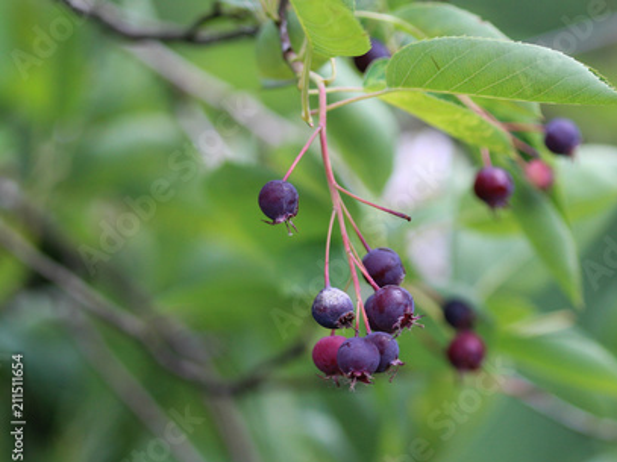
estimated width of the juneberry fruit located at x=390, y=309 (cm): 1.0
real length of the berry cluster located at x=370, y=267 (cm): 6.3
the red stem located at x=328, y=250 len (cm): 1.6
